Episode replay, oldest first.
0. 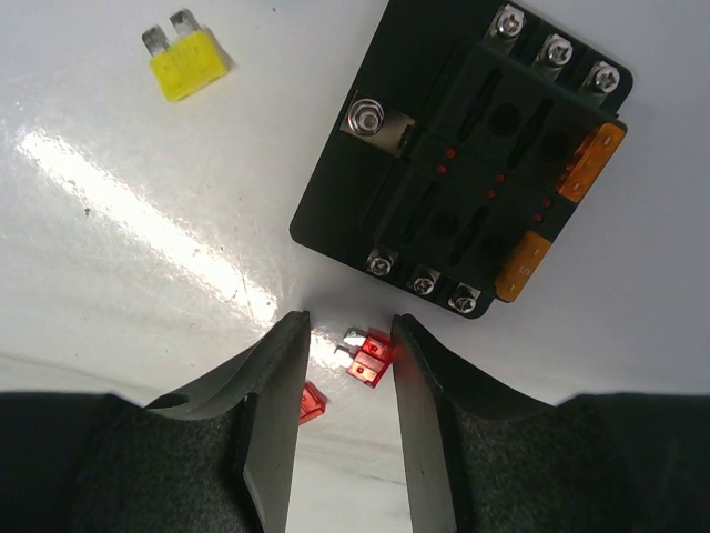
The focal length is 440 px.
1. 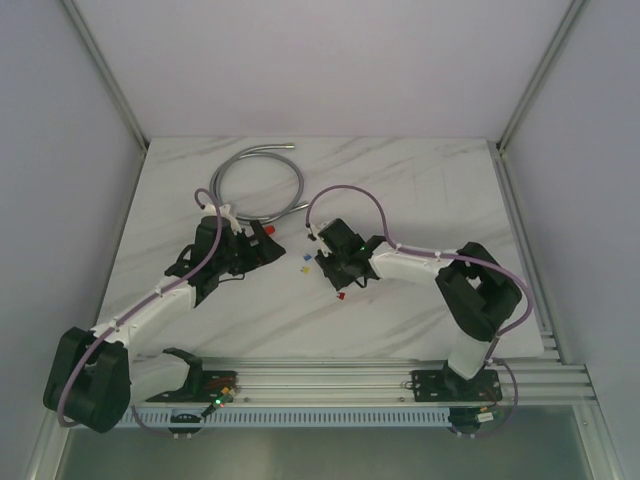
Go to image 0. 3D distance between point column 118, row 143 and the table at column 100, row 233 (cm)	3.0
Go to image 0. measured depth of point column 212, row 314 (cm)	15.1
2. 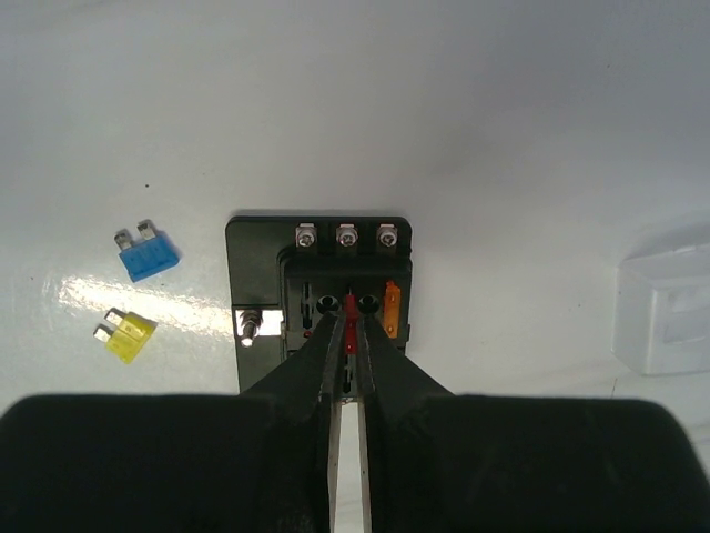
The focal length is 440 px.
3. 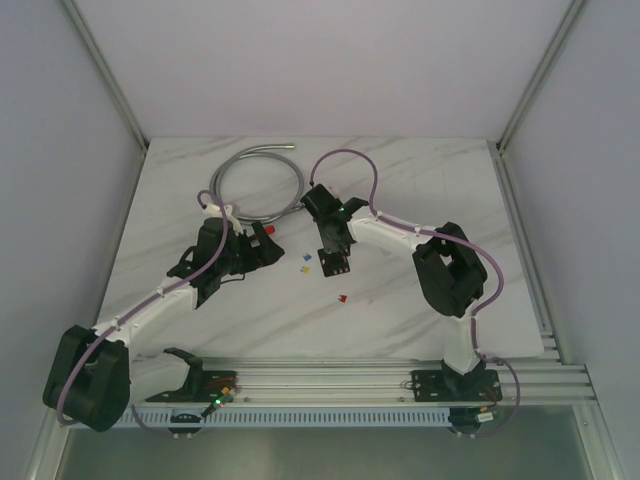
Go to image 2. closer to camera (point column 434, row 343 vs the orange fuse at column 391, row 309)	orange fuse at column 391, row 309
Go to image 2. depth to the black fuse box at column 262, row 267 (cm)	16.8
